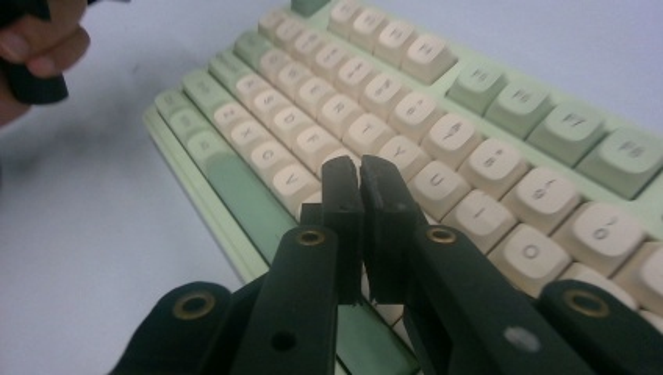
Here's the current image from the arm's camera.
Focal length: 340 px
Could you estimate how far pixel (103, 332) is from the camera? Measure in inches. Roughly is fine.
6

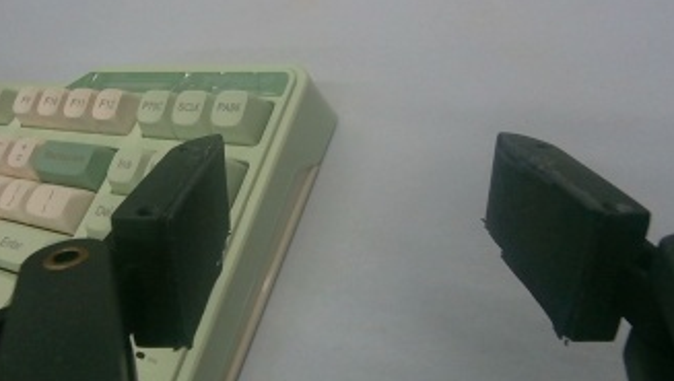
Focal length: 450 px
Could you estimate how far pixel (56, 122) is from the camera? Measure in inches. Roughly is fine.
8

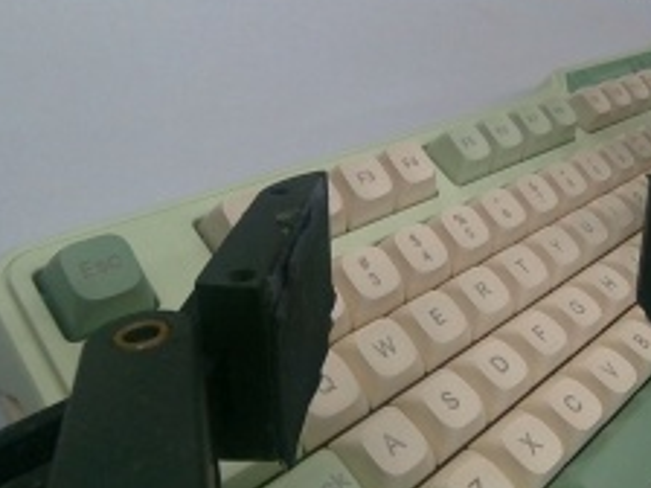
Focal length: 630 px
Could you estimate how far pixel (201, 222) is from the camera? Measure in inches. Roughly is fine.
7

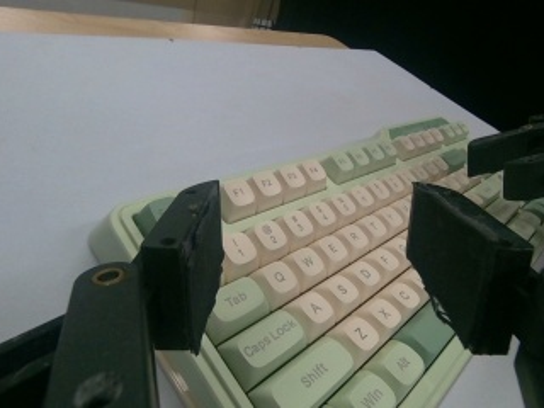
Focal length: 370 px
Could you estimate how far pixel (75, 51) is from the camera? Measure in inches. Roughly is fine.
12

